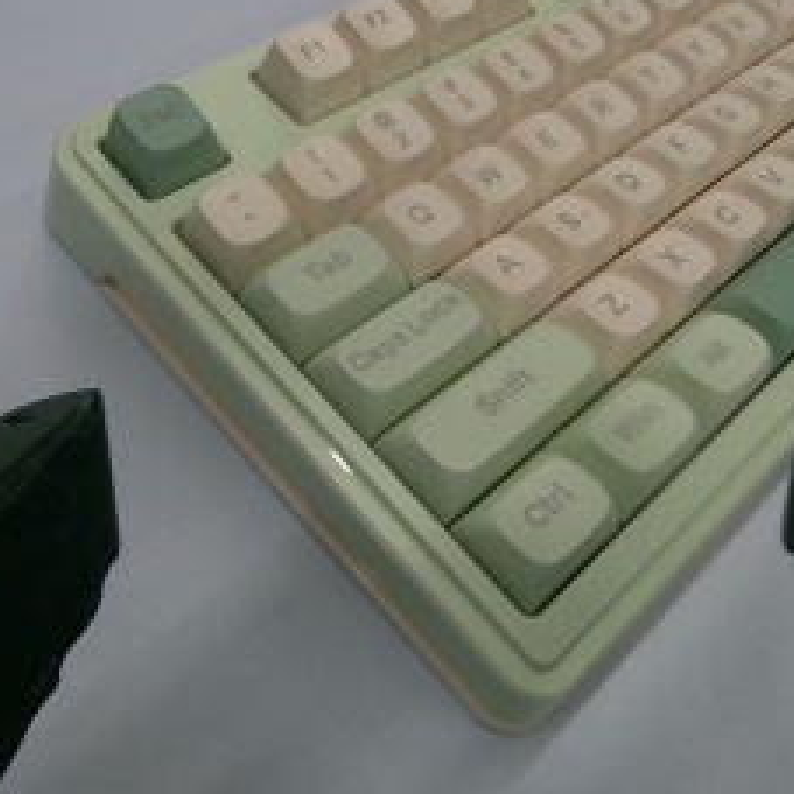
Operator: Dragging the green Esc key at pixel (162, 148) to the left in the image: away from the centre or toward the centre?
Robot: away from the centre
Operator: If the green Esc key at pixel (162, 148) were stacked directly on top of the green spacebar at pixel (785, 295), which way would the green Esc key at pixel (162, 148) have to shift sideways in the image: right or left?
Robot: right
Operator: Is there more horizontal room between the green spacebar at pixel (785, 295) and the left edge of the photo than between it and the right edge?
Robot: yes
